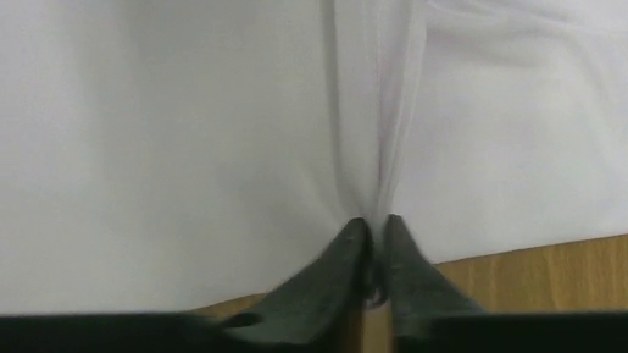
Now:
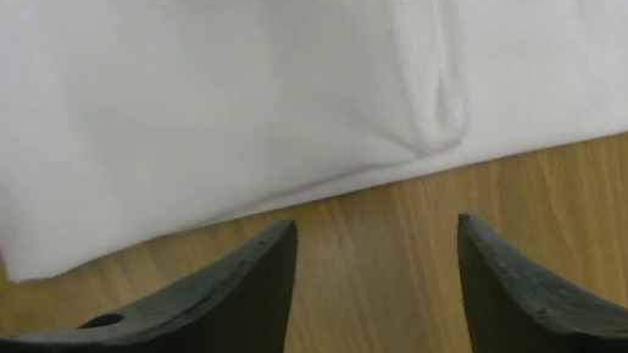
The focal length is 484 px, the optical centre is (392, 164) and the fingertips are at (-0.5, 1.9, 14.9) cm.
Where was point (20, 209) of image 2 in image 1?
out of view
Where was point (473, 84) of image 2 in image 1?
[481, 170]
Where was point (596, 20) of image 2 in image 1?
[617, 112]
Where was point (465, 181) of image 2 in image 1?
[463, 269]
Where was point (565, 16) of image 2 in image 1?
[584, 106]
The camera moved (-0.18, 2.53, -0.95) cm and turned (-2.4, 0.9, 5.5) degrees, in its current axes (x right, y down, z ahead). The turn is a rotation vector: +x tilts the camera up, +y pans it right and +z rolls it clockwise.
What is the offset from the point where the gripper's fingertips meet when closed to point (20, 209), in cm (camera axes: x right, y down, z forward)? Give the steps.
Same point in image 1: out of view, so can't triangulate
Depth by eye ≈ 17.3 cm
Right of the camera ≈ -13.5 cm
Down from the camera ≈ 1.6 cm
From the fingertips = (right, down, depth) - fingertips = (-13.5, 1.6, 17.3) - (-0.5, 1.9, 14.9) = (-13.0, -0.3, 2.4) cm
Between the fingers? no
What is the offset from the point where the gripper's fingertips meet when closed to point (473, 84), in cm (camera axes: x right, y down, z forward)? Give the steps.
Same point in image 1: (481, 170)
Lens distortion: small
Without the rotation = (481, 170) rotated by (2.4, -0.9, -5.5) degrees = (472, 142)
Shift in y = 142 - 84 = 58 px
Pixels from centre = 142 - 164 = -22 px
Depth = (focal length × move down - pixels from centre × move ahead) / shift = (484 × 2.53 - (-22) × (-0.95)) / 58 = (1224.52 - 20.9) / 58 = 1203.62 / 58 = 20.8 cm
Right of the camera = (x - centre x) × depth / focal length = (473 - 392) × 20.8 / 484 = 3.5 cm
Down from the camera = (y - centre y) × depth / focal length = (84 - 164) × 20.8 / 484 = -3.4 cm
From the fingertips = (right, down, depth) - fingertips = (3.5, -3.4, 20.8) - (-0.5, 1.9, 14.9) = (4.0, -5.3, 5.9) cm
Between the fingers? no
